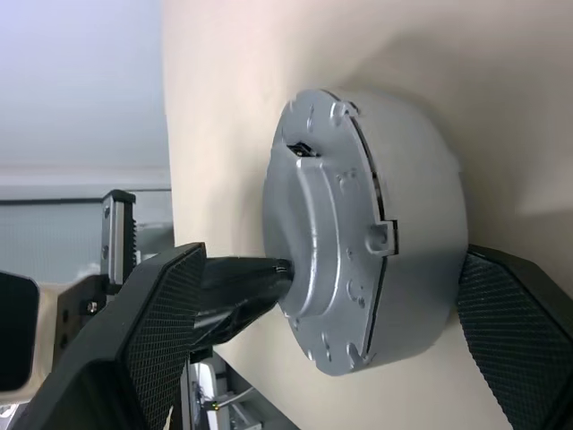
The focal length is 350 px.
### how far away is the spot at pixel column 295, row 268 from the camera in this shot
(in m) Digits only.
0.12

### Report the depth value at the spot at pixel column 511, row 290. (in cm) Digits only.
7

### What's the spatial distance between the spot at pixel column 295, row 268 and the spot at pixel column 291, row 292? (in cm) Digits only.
1

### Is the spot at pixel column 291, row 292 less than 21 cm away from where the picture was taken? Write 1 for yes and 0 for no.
1

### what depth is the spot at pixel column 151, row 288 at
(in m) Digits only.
0.07

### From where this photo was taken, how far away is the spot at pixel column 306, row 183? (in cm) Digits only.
10

